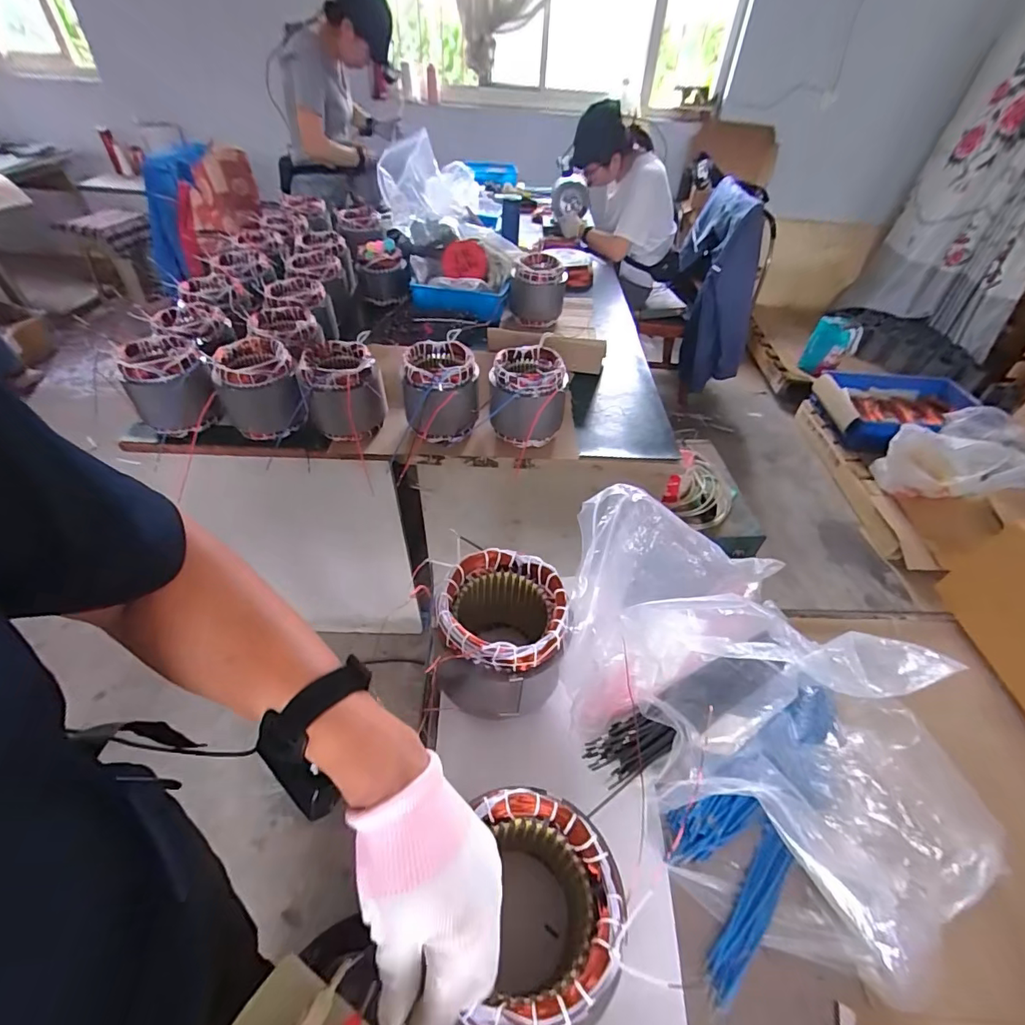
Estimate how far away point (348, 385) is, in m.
0.941
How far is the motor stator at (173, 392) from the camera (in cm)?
100.3
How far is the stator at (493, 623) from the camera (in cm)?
57.5
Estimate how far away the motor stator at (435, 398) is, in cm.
100.6
